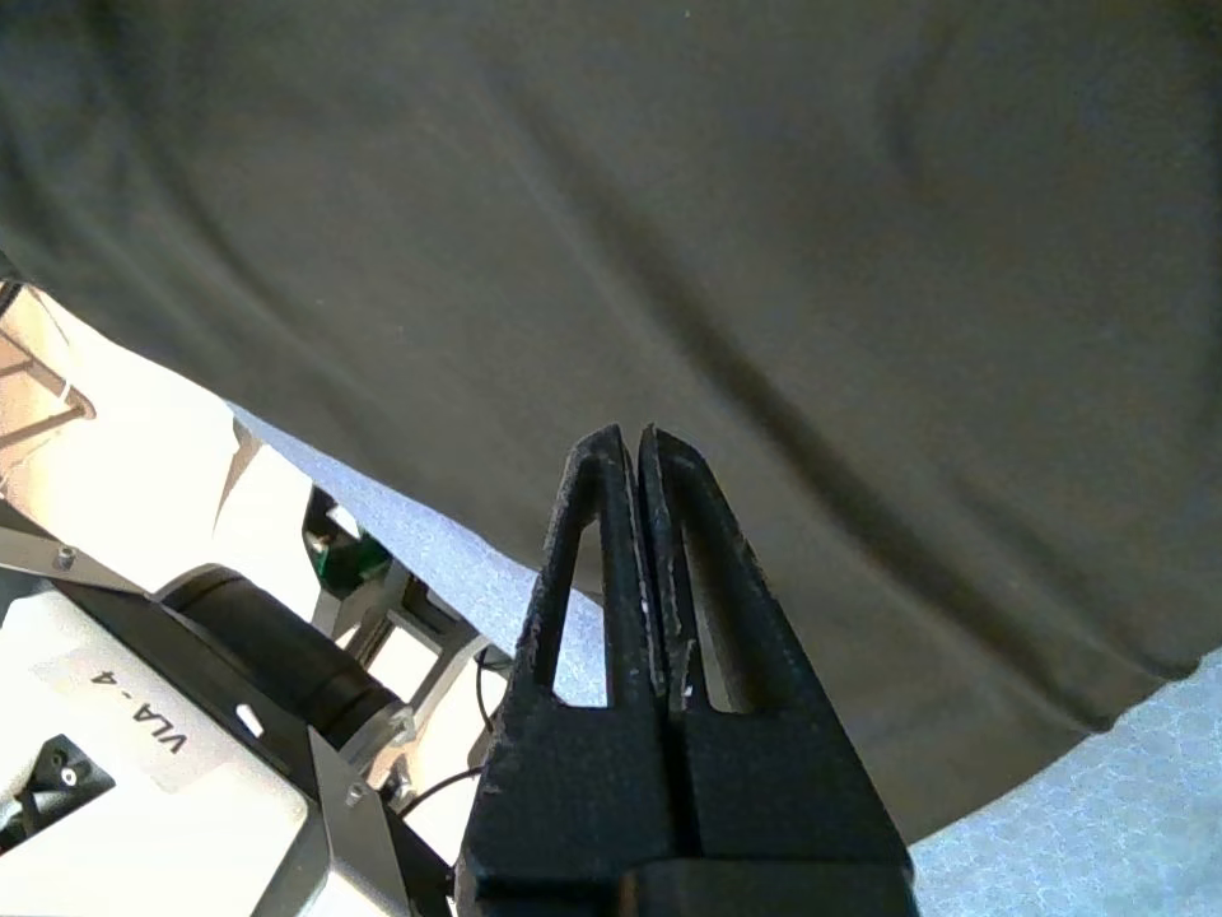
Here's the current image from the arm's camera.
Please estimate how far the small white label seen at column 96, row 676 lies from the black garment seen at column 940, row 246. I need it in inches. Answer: Around 17.7 in, point to point.
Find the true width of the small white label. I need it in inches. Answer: Something like 1.7 in.
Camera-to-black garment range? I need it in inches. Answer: 5.5 in.
